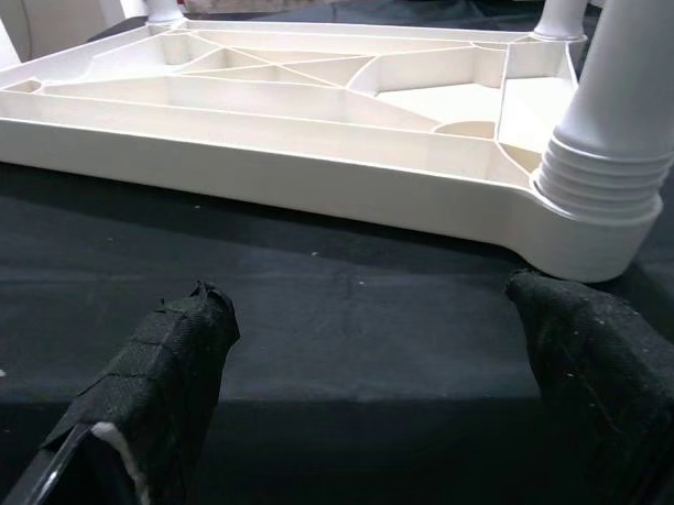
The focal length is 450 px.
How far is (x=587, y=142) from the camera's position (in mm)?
171

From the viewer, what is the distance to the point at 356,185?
0.213 m

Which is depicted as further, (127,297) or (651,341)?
(127,297)

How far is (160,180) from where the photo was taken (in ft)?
0.854

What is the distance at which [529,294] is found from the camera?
0.096 m

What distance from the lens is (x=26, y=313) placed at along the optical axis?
7.69 inches

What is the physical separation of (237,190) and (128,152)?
0.225ft

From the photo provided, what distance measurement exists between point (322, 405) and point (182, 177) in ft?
0.518

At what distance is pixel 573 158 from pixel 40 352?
0.222m

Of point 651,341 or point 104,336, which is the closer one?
point 651,341

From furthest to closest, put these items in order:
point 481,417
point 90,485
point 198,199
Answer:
point 198,199 → point 481,417 → point 90,485

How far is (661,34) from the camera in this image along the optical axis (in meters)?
0.149

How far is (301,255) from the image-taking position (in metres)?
0.218

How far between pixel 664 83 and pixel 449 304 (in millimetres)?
110

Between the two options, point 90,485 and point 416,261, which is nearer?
point 90,485

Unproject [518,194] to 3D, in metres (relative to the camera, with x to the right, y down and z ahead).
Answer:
(0.075, -0.024, 0.187)

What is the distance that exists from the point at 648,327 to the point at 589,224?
0.399 ft

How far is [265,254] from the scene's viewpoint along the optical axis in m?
0.220

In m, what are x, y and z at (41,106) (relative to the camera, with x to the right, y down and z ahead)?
(-0.202, -0.100, 0.310)

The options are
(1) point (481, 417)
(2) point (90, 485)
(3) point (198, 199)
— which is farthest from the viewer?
(3) point (198, 199)

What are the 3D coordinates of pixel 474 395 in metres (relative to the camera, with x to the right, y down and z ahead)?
(0.047, 0.049, 0.154)

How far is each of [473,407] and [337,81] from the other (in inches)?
11.37

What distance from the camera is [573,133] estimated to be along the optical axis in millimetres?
176
